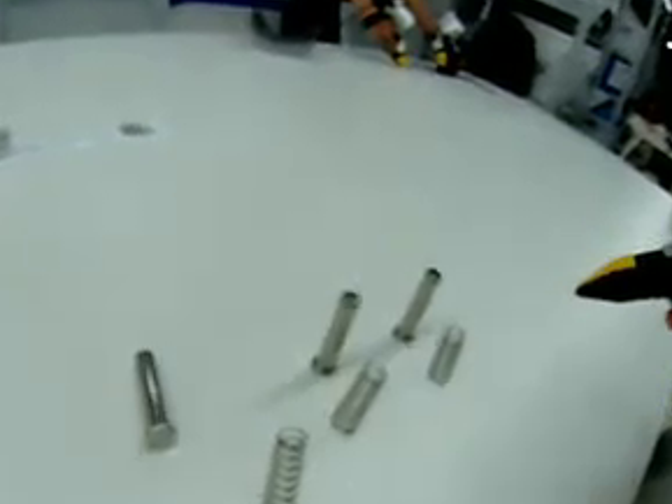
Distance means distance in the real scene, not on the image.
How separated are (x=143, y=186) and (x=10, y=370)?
23.5 centimetres

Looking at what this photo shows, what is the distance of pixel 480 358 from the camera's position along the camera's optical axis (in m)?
0.360

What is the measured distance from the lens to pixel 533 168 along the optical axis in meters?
0.899

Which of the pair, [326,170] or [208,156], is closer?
[208,156]

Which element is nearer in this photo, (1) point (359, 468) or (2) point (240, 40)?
(1) point (359, 468)

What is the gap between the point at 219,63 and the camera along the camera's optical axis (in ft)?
2.896

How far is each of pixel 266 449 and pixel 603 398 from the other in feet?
0.981

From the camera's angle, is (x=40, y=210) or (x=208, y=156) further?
(x=208, y=156)

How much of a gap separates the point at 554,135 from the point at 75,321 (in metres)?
1.399

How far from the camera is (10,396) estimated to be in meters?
0.213

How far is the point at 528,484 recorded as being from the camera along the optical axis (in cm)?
27.1

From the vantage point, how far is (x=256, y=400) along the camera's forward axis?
0.875 ft

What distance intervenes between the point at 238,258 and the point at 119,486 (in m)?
0.207

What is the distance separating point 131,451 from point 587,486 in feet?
0.963

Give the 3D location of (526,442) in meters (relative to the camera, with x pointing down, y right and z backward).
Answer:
(0.123, 0.134, -0.301)

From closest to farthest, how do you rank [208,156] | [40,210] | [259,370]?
1. [259,370]
2. [40,210]
3. [208,156]

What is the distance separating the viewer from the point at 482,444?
28.8cm

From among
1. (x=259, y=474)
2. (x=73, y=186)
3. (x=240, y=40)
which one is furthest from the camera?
(x=240, y=40)

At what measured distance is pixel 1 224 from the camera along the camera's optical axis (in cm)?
32.5

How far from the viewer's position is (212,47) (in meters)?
1.008

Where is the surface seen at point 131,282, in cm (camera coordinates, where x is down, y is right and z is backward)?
(1.9, -13.9, -31.5)

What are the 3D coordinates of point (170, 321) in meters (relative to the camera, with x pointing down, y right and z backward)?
(0.043, -0.104, -0.297)

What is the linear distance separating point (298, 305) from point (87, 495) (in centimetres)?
19.8
